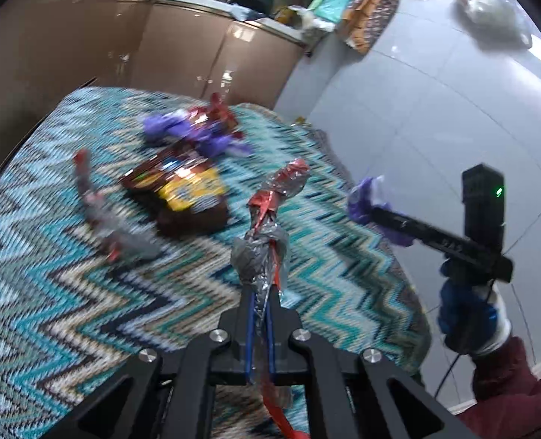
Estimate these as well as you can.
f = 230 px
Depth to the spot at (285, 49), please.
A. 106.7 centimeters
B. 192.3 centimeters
A.
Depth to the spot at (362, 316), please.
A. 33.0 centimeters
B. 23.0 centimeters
B.
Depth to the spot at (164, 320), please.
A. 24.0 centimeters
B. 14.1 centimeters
B.
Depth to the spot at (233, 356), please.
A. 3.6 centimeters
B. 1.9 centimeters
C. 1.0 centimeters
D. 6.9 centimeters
D.
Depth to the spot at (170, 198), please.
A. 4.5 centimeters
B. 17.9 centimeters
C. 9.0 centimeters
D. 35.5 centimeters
B.
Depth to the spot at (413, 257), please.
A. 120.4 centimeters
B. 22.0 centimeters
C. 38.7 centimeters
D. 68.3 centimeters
D.
